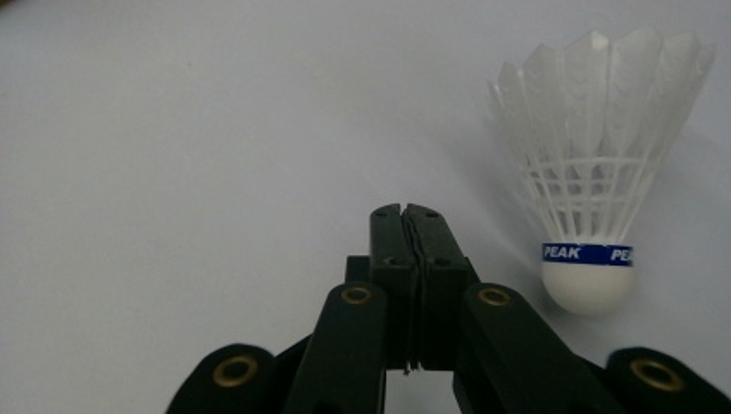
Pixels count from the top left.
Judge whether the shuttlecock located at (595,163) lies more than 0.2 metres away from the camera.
Nope.

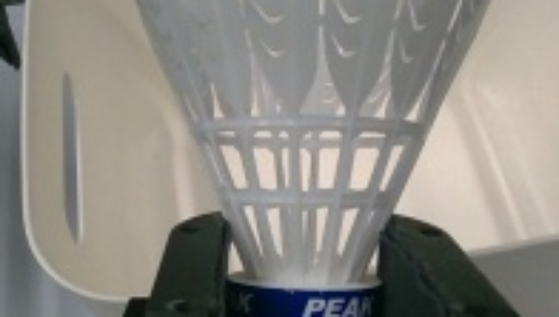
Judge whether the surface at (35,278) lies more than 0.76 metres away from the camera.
Nope.

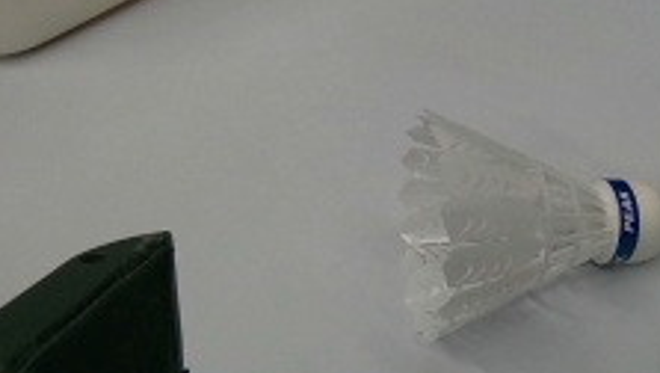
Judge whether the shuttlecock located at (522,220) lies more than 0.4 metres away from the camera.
Nope.

